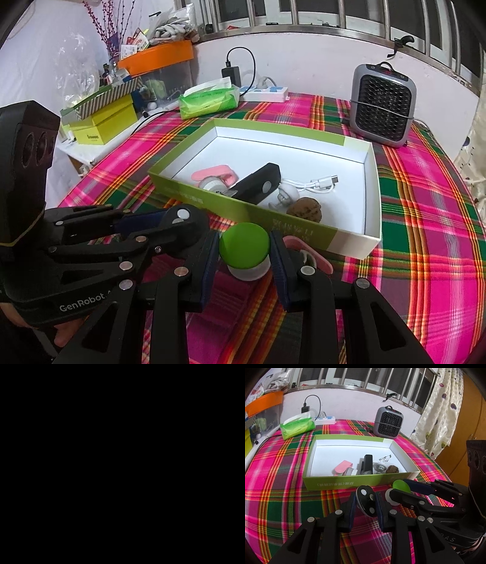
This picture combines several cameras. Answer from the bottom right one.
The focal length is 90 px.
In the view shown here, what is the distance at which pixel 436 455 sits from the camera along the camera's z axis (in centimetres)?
69.0

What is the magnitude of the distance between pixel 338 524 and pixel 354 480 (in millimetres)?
84

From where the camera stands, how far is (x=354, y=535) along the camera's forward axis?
106 mm

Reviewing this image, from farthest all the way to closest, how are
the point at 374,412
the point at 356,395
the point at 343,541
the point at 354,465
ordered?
the point at 374,412, the point at 356,395, the point at 354,465, the point at 343,541

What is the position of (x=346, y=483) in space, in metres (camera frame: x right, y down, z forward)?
(-0.030, 0.020, 0.144)

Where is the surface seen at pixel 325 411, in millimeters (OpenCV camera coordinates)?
(-235, -353, 430)

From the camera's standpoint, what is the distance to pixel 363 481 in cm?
15.2

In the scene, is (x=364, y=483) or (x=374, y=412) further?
(x=374, y=412)

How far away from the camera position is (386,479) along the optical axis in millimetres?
172

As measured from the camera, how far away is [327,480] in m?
0.128

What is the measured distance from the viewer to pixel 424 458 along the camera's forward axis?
35.3 cm

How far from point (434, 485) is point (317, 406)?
0.621m

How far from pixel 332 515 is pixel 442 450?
0.955m

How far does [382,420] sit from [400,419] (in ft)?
0.267

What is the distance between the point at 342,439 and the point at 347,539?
22.9cm

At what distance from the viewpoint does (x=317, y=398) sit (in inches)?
13.97

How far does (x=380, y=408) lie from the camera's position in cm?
30.2

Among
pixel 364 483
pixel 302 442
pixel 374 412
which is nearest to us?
pixel 364 483

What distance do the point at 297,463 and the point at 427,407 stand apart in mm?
922

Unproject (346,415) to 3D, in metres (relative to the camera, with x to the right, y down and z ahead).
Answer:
(-0.120, -0.343, 0.489)

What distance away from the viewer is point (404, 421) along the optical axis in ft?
2.042

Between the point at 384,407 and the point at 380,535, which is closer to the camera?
the point at 380,535

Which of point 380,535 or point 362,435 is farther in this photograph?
point 362,435
